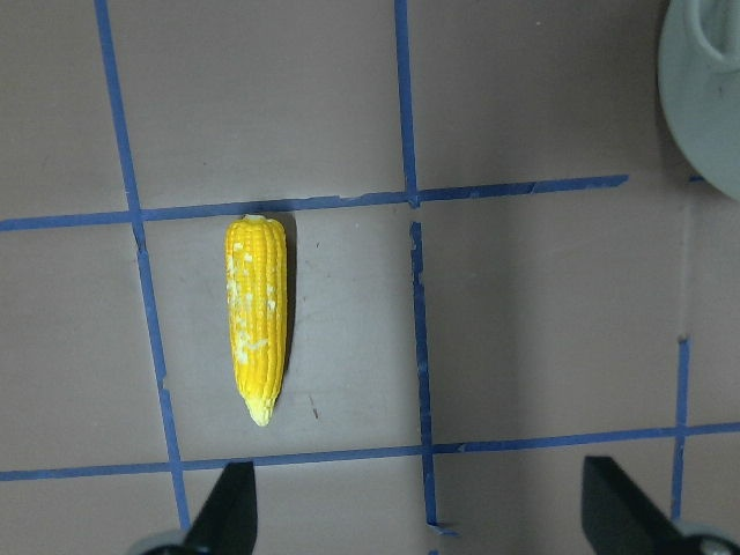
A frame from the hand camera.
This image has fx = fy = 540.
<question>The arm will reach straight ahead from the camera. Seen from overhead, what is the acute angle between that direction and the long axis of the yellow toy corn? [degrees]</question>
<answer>1</answer>
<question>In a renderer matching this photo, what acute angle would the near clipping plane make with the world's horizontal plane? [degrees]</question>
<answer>12</answer>
